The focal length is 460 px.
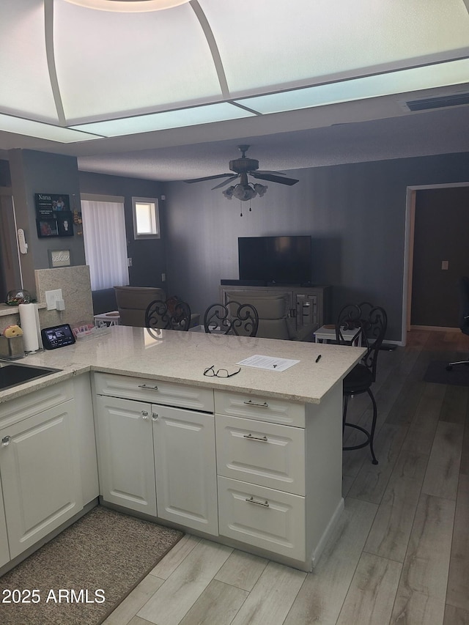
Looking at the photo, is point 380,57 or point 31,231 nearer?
point 380,57

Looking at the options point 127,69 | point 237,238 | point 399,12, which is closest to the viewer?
point 399,12

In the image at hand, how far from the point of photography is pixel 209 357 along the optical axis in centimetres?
262

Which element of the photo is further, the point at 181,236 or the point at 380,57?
the point at 181,236

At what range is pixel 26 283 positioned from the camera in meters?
3.14

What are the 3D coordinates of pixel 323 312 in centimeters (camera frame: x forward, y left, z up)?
(666, -128, 0)

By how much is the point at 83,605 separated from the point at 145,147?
271cm

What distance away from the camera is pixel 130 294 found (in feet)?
17.6

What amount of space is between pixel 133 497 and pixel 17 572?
635 mm

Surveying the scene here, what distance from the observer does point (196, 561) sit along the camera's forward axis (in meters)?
2.24

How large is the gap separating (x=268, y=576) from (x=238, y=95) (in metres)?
2.15

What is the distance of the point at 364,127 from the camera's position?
427 cm

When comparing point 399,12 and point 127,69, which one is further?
point 127,69

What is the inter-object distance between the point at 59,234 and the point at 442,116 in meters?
3.24

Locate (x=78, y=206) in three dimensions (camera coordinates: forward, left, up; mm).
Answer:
(3379, 1135, 774)

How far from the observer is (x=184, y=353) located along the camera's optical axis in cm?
274

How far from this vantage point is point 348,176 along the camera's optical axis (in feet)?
21.7

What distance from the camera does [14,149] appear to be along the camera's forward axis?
2961 mm

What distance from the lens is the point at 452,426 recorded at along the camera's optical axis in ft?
12.0

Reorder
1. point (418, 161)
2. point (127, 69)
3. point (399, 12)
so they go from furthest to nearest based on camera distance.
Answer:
1. point (418, 161)
2. point (127, 69)
3. point (399, 12)

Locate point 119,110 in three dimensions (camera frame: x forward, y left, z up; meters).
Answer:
(2.23, 0.55, 0.97)

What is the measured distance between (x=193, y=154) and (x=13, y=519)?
13.8 ft

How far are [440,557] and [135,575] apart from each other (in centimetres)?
145
